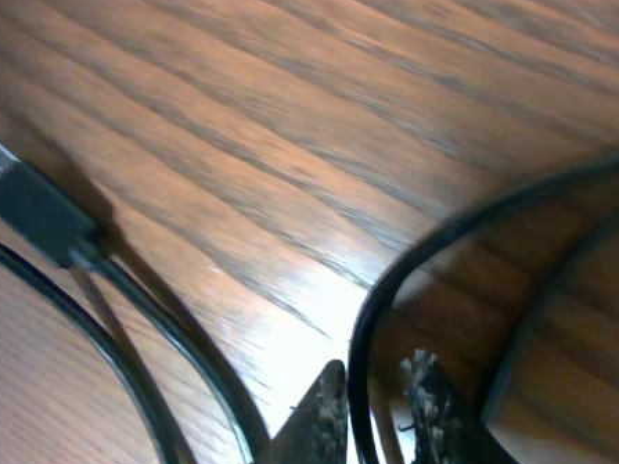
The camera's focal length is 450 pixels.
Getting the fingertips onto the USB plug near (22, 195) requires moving 3 in left, 1 in up and 1 in forward.
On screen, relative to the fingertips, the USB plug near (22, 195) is higher.
